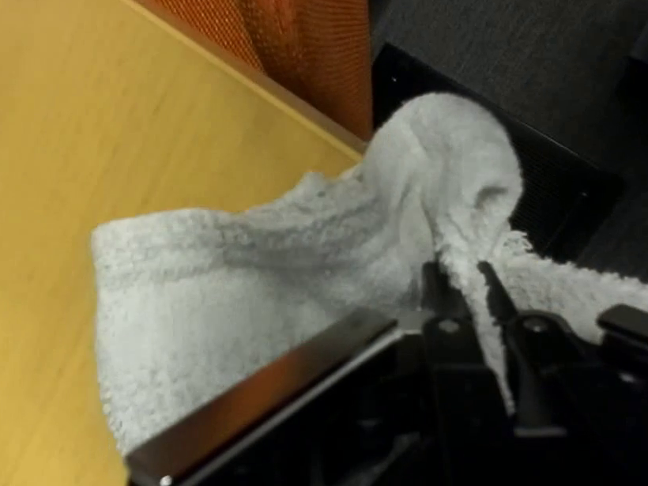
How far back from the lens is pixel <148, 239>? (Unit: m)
approximately 0.155 meters
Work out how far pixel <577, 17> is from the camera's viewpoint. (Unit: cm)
approximately 86.4 centimeters
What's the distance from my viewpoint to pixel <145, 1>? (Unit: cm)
approximately 24.1 centimeters
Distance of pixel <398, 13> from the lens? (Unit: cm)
approximately 99.8 centimeters
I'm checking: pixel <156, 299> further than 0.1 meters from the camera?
yep
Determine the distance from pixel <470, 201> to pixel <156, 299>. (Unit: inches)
approximately 3.4 inches
